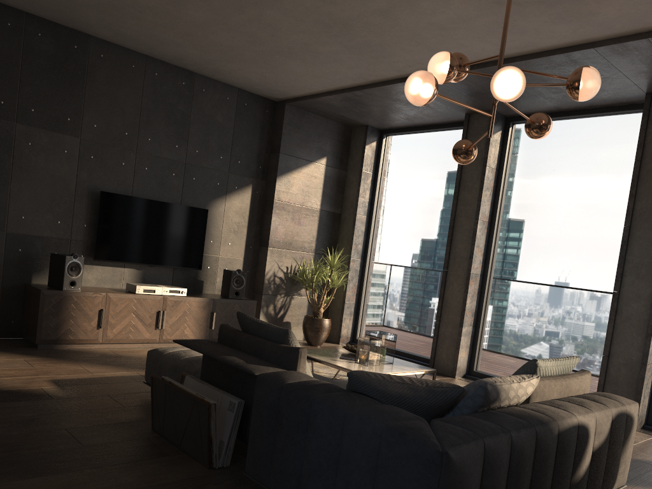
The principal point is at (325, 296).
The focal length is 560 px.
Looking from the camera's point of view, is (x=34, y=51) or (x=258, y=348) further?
(x=34, y=51)

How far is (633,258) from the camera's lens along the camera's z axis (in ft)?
16.8

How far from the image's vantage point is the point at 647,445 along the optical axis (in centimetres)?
456

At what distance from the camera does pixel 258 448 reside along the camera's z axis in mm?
2658

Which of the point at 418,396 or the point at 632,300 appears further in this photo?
the point at 632,300

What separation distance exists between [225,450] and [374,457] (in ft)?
3.65

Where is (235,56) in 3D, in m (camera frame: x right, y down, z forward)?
(-0.91, -2.41, 5.67)

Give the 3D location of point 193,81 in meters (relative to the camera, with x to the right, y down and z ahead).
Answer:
(-1.50, -2.43, 6.36)

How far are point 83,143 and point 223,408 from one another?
3871 mm

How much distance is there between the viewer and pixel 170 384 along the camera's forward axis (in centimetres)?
318

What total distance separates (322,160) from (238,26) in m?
2.82

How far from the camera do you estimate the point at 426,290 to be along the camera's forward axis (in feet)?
23.3

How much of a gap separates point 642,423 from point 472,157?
2940 millimetres

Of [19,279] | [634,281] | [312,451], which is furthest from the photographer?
[19,279]

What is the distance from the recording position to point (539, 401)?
2.98 m

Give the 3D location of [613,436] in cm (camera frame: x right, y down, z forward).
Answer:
(153, 75, 299)

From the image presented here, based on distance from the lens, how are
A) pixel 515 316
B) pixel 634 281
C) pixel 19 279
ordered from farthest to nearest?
pixel 515 316
pixel 19 279
pixel 634 281

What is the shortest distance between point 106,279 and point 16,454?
344 centimetres

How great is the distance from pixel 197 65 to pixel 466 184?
3259 mm

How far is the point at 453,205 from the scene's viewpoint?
6521mm

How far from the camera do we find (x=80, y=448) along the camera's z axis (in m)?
2.99

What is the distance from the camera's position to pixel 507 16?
3.49 metres

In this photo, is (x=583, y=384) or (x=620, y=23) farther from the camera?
(x=620, y=23)
